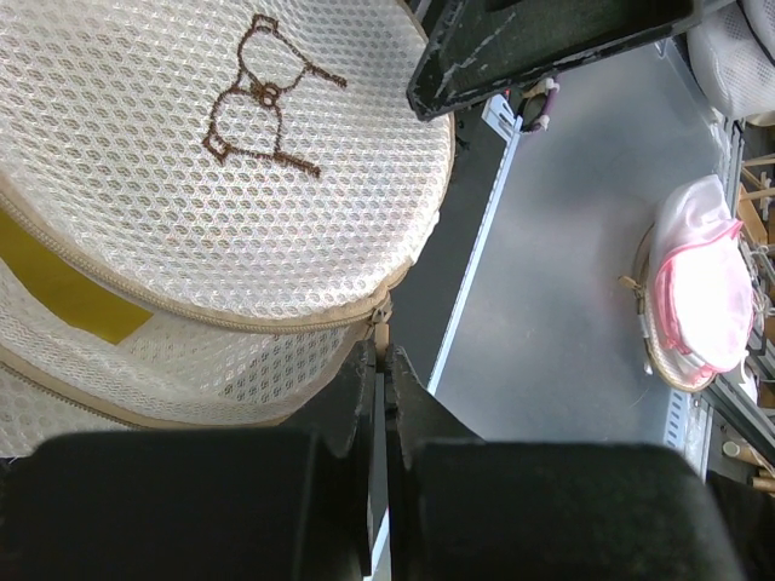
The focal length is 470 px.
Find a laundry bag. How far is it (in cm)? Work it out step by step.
Pixel: (698, 293)
Edges: (698, 180), (698, 389)
Span in pixels = 389 - 180 = 209 px
Actual span ≈ 21.8 cm
Distance = focal length × actual span / span in pixels = 470 × 21.8 / 209 = 49.0 cm
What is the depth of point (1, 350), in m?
0.129
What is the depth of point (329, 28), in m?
0.168
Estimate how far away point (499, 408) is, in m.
0.355
